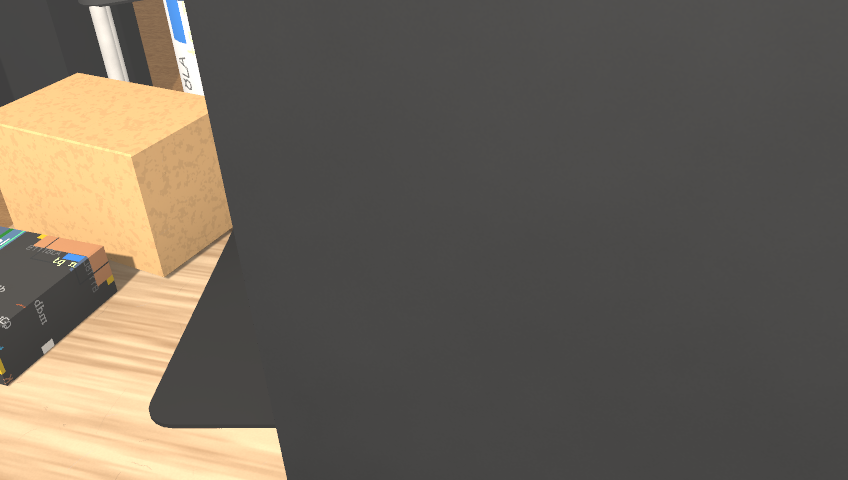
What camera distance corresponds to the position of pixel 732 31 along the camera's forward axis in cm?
15.4

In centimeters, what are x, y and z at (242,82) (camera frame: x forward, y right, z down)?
(20.2, -4.2, -3.7)

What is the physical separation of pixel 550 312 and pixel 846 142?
74mm

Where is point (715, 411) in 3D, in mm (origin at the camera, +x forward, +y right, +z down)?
(199, 67, 39)

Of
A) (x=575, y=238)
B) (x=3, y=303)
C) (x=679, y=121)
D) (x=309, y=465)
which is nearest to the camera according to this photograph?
(x=679, y=121)

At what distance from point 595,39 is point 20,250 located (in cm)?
32.0

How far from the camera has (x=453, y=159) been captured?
0.190 metres

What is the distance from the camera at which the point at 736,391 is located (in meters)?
0.194

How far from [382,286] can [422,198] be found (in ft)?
0.099

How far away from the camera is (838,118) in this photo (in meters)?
0.155

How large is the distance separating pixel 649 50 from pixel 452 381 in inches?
4.06

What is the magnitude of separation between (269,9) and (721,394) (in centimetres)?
13.2

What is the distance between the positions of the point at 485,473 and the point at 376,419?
0.112 feet

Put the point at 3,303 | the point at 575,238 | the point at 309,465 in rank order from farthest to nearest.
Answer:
the point at 3,303 → the point at 309,465 → the point at 575,238

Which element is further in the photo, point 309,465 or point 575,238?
point 309,465

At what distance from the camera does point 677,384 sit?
0.199 meters

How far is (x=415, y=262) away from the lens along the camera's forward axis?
0.210m

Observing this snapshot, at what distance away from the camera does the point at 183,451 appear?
0.317 m

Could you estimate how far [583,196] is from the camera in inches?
7.20

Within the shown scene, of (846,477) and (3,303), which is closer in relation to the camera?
(846,477)

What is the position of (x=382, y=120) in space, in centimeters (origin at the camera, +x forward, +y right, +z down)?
(19.2, -0.9, -2.7)

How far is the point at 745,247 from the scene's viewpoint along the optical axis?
17.5cm
